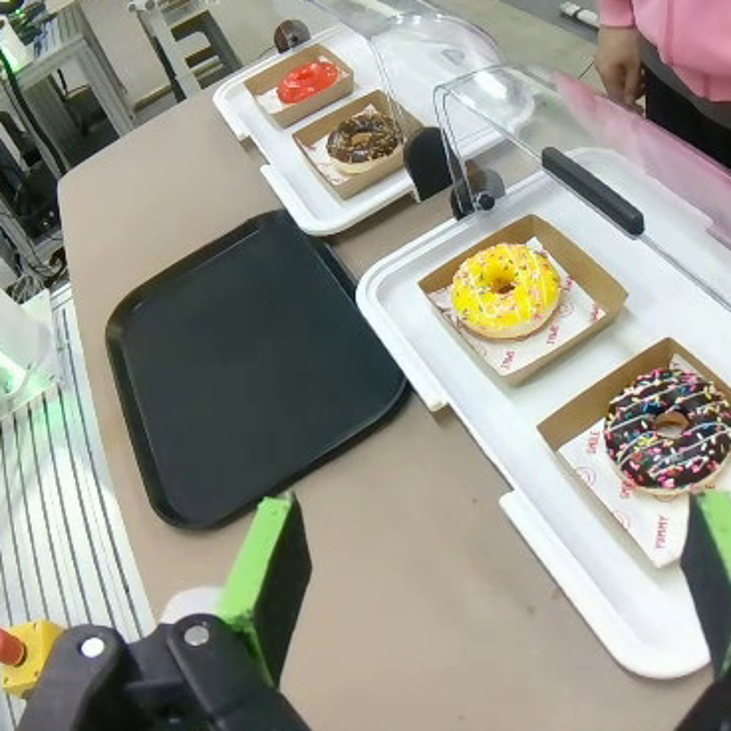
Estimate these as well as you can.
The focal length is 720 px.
[request] In an unaltered print of this photo, which half, right or left, should you tell a friend to check for the sprinkle donut at x=668, y=424?
[reply] Right.
[request] With y measured downward from the top of the image, whose center has the lower y number, the yellow donut at x=503, y=294 or the sprinkle donut at x=668, y=424?
[reply] The yellow donut.
